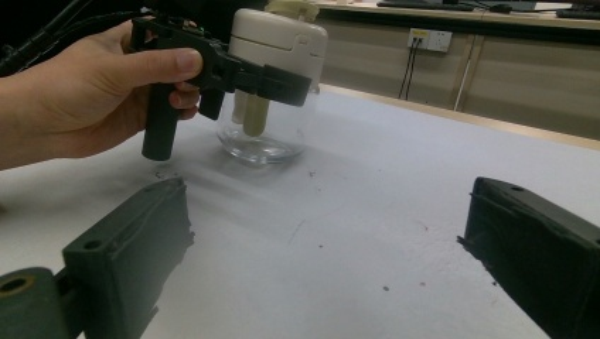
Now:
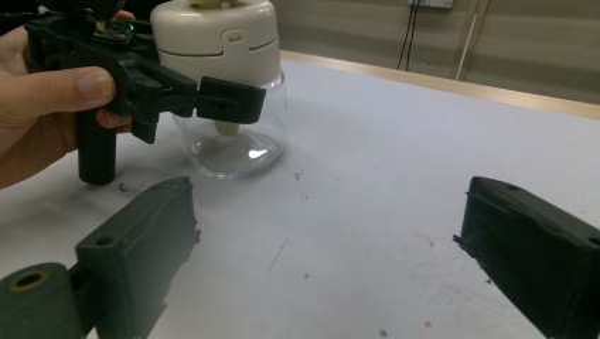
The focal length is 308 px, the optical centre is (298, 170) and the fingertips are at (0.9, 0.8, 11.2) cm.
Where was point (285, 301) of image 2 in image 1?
[303, 263]
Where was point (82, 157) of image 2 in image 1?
[147, 136]
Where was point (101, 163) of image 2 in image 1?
[163, 140]
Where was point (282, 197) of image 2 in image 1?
[298, 188]
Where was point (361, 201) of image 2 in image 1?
[366, 195]
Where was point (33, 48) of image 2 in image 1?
[134, 38]
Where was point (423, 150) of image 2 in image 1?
[421, 160]
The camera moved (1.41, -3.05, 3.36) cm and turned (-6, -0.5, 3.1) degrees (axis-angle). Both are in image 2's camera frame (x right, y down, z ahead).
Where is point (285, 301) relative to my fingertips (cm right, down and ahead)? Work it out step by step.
Same point in image 1: (303, 263)
Lens distortion: small
Corrected for the turn = (303, 263) rotated by (6, 0.5, -3.1) degrees = (310, 228)
Parallax in y = 228 - 301 = -73 px
Pixels from centre = 228 - 170 = 58 px
Depth = (focal length · move down - pixels from centre · move ahead) / parallax = (308 · (-3.05) - 58 · 3.36) / (-73) = (-939.4 - 194.88) / (-73) = -1134.28 / (-73) = 15.5 cm
Right of the camera = (x - centre x) · depth / focal length = (285 - 298) · 15.5 / 308 = -0.7 cm
Down from the camera = (y - centre y) · depth / focal length = (301 - 170) · 15.5 / 308 = 6.6 cm
From the fingertips = (right, down, depth) - fingertips = (-0.7, 6.6, 15.5) - (0.9, 0.8, 11.2) = (-1.6, 5.8, 4.3) cm
Between the fingers? no
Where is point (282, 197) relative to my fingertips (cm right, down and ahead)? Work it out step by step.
Same point in image 1: (298, 188)
Lens distortion: small
Corrected for the turn = (298, 188) rotated by (6, 0.5, -3.1) degrees = (301, 156)
Parallax in y = 156 - 197 = -41 px
Pixels from centre = 156 - 170 = -14 px
Depth = (focal length · move down - pixels from centre · move ahead) / parallax = (308 · (-3.05) - (-14) · 3.36) / (-41) = (-939.4 - (-47.04)) / (-41) = -892.36 / (-41) = 21.8 cm
Right of the camera = (x - centre x) · depth / focal length = (282 - 298) · 21.8 / 308 = -1.1 cm
Down from the camera = (y - centre y) · depth / focal length = (197 - 170) · 21.8 / 308 = 1.9 cm
From the fingertips = (right, down, depth) - fingertips = (-1.1, 1.9, 21.8) - (0.9, 0.8, 11.2) = (-2.0, 1.1, 10.6) cm
Between the fingers? no
